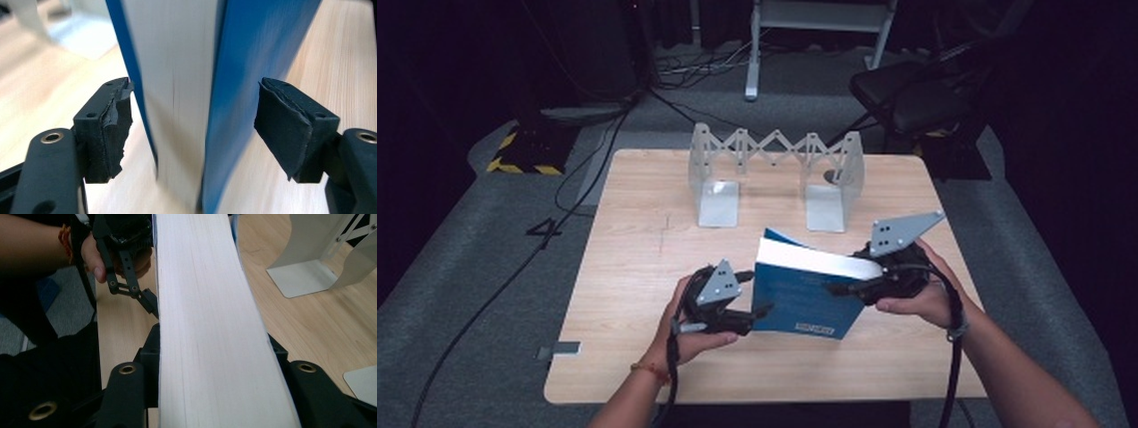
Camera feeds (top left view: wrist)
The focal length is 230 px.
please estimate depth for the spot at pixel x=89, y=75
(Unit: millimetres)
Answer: Around 292mm.
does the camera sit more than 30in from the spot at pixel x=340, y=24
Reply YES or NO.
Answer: NO.
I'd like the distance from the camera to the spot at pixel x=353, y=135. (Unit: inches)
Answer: Around 3in.
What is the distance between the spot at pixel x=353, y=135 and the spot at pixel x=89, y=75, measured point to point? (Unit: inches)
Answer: Around 12in.
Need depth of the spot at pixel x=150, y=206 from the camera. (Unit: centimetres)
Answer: Around 18cm.
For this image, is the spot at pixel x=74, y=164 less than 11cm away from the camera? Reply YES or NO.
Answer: YES.
